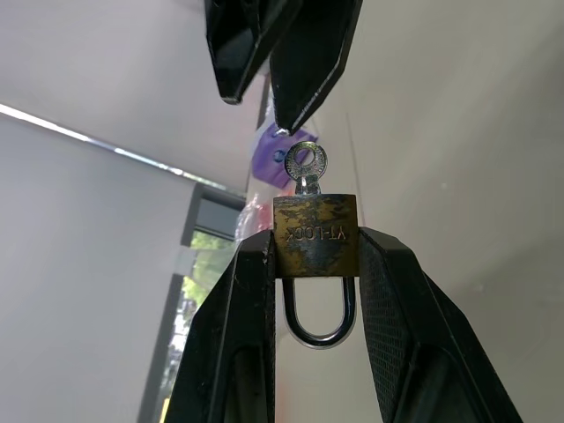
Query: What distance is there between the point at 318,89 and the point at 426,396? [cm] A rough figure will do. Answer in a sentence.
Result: They're about 9 centimeters apart.
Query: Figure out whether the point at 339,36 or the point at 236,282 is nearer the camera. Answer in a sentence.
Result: The point at 236,282 is the nearer one.
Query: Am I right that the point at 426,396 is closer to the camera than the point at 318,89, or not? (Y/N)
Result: Y
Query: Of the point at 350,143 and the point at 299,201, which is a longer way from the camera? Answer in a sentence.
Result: My answer is the point at 350,143.
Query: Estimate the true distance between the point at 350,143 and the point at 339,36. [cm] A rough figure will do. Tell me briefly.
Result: About 31 centimeters, straight-line.
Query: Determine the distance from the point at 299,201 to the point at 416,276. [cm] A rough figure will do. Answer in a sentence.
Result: I get 4 centimeters.
